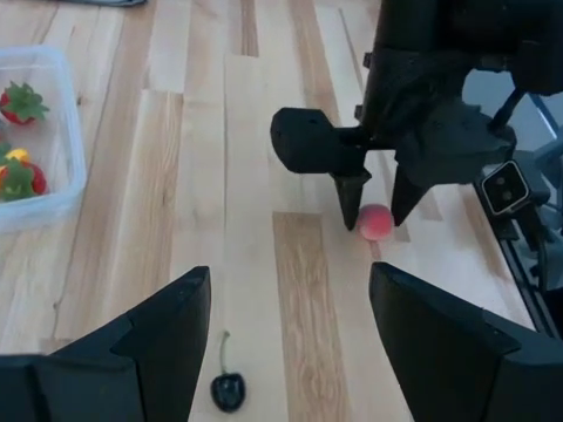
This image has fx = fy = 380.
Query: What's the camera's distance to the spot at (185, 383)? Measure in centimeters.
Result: Estimated at 8.0 centimeters.
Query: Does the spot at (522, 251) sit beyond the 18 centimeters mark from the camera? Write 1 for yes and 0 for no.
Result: 1
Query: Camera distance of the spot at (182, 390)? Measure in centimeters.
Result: Around 7.7 centimeters.
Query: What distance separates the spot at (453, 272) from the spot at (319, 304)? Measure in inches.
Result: It's about 5.6 inches.
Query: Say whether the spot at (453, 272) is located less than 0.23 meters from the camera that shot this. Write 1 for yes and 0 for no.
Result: 0
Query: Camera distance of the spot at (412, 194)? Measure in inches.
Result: It's about 13.5 inches away.
